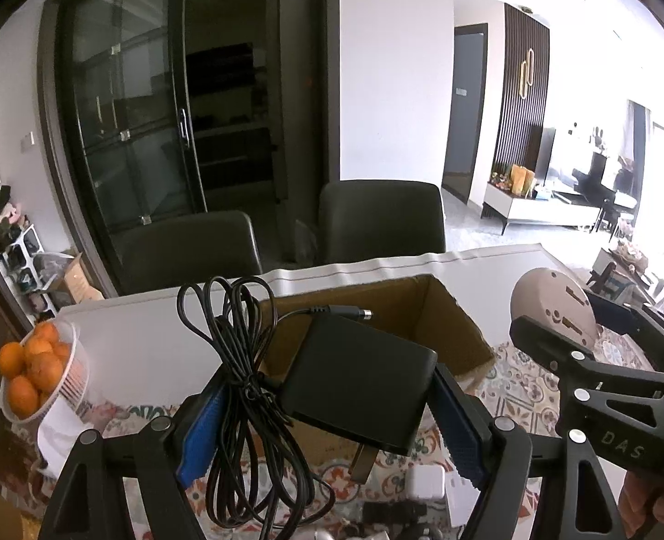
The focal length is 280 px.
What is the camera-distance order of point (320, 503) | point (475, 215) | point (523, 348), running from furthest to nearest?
point (475, 215), point (320, 503), point (523, 348)

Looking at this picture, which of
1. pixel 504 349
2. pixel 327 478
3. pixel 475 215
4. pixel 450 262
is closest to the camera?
pixel 327 478

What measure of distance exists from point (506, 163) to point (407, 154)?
1.754 m

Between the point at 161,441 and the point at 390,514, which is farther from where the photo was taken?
the point at 390,514

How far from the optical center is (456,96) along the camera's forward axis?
9.663 ft

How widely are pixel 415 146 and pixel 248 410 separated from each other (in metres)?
1.545

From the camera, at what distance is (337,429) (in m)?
0.083

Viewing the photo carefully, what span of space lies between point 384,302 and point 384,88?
1.244 meters

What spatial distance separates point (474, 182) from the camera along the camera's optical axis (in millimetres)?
2697

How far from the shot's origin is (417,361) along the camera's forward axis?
9.6 centimetres

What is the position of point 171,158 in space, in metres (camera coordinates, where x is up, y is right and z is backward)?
(0.597, -0.830, -1.220)

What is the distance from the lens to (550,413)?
0.312 metres

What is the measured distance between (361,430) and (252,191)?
3273 mm

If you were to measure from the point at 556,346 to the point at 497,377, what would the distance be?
356 millimetres

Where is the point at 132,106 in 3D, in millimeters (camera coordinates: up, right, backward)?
(861, -1006, -989)

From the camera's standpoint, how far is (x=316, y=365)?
0.094 metres

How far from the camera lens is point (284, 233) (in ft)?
5.873

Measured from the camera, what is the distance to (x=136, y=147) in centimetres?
112.1

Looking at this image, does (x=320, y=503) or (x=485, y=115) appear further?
(x=485, y=115)

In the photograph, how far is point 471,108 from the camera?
292.2 cm

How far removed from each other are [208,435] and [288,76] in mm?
1576

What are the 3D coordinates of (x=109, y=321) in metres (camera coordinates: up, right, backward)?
(-0.105, -0.507, -0.487)

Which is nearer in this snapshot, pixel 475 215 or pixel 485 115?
pixel 485 115
